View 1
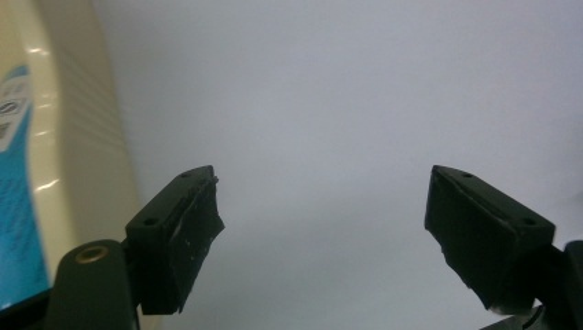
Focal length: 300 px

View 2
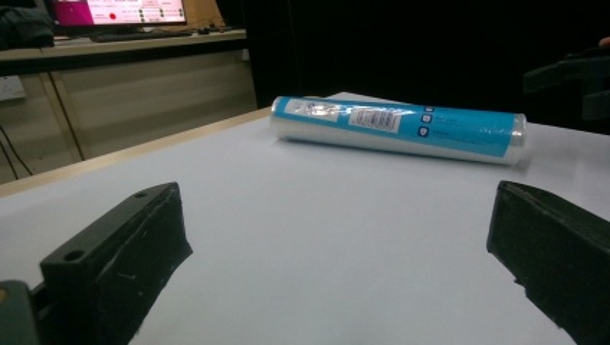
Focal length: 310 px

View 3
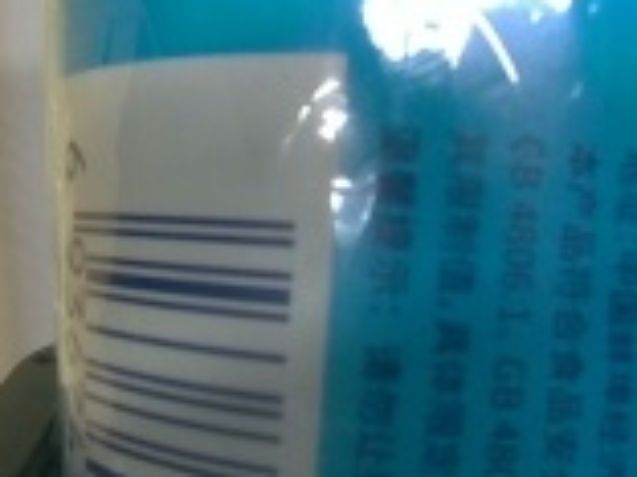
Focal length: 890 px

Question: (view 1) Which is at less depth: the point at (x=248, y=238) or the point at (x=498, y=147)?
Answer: The point at (x=248, y=238) is in front.

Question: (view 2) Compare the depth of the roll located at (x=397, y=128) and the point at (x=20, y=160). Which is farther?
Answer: The point at (x=20, y=160), it's more distant.

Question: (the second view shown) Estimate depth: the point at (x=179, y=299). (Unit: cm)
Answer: 21.0 centimeters.

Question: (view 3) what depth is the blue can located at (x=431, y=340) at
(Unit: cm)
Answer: That's 5.9 centimeters.

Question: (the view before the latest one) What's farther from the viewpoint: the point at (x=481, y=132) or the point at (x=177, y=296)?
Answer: I think the point at (x=481, y=132).

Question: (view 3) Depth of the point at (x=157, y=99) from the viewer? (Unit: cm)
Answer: Depth: 6.4 centimeters.

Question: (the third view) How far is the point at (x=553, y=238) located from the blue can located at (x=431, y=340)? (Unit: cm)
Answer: My estimate is 1.1 centimeters.

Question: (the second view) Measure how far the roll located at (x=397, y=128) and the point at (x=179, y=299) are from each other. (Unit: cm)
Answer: 28.9 centimeters or so.

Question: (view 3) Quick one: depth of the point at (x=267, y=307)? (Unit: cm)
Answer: 6.0 centimeters or so.

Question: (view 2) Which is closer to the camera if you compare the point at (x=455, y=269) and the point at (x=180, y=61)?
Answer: The point at (x=455, y=269) is in front.

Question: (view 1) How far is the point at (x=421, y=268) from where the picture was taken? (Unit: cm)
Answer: I'd estimate 32.2 centimeters.

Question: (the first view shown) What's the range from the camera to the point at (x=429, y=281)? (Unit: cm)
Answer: About 32.4 centimeters from the camera.

